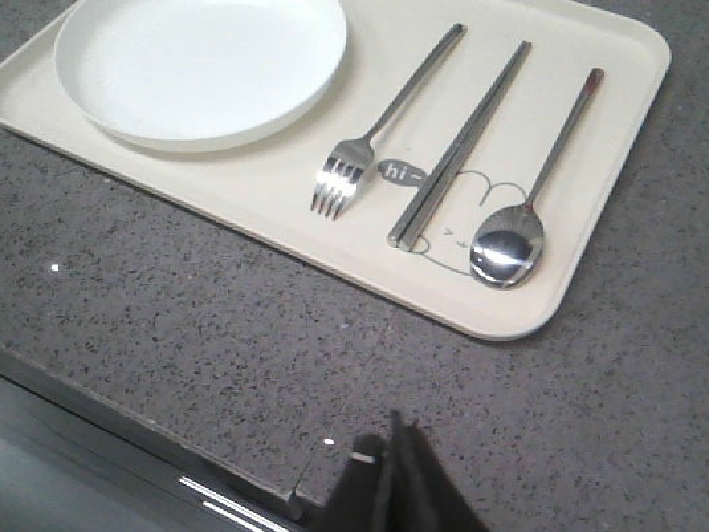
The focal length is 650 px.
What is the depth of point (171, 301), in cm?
34.0
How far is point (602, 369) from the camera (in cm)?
31.9
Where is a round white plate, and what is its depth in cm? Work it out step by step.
Position in the image: (202, 66)
Endpoints: (58, 76), (333, 76)
Size in the image = 333 - 58 = 275 px
Actual size ≈ 17.1 cm
Depth = focal length × actual size / size in the image = 650 × 17.1 / 275 = 40.4 cm
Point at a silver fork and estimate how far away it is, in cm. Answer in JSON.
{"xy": [366, 138], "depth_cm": 38.1}
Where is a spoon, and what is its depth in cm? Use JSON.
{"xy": [525, 218], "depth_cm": 35.0}
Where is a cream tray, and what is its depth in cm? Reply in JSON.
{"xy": [597, 199], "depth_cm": 37.0}
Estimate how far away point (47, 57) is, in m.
0.437
